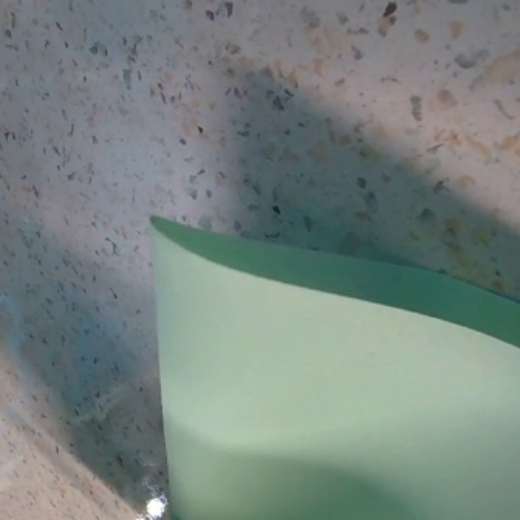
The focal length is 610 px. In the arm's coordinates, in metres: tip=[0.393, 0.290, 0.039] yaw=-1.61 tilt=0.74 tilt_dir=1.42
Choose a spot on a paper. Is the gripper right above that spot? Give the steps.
Paper: at (336, 423)
Spot straight below the gripper: (272, 368)
Gap right in the image ≈ 0.011 m
Gap up in the image ≈ -0.008 m
Image right, in the arm's axes = (cos(yaw), sin(yaw)) = (cos(-1.61), sin(-1.61)) = (-0.039, -0.999)
Image up, in the arm's axes = (-sin(yaw), cos(yaw)) = (0.999, -0.039)
Move = gap right × image right + gap up × image up = 0.011 × (-0.039, -0.999) + (-0.008) × (0.999, -0.039) = (-0.008, -0.011) m
Goal = tip + move = (0.393, 0.290) + (-0.008, -0.011) = (0.385, 0.279) m
Length of the move = √((-0.008)² + (-0.011)²) = 0.014 m
Lined up (within 0.02 m)? 0.014 < 0.02, so yes
